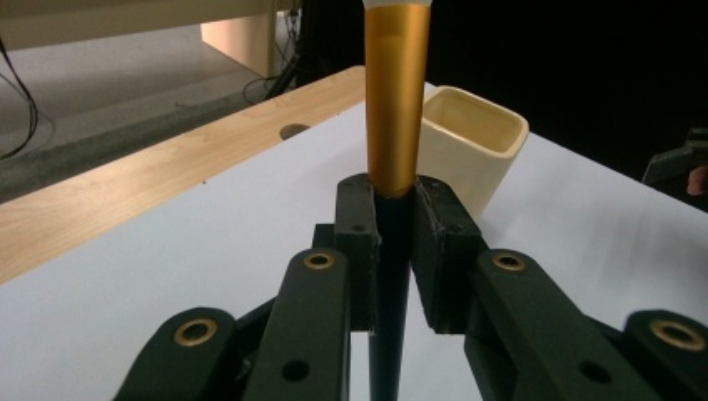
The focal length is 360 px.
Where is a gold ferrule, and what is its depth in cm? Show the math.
Location: (396, 22)
Endpoints: (366, 100), (421, 100)
Span in pixels = 421 - 366 = 55 px
Physical span ≈ 1.3 cm
Distance from the camera = focal length × physical span / span in pixels = 360 × 1.3 / 55 = 8.5 cm
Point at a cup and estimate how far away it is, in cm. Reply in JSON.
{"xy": [473, 154], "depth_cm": 25.4}
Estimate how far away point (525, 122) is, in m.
0.290
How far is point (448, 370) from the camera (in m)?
0.250
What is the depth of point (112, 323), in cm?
23.1
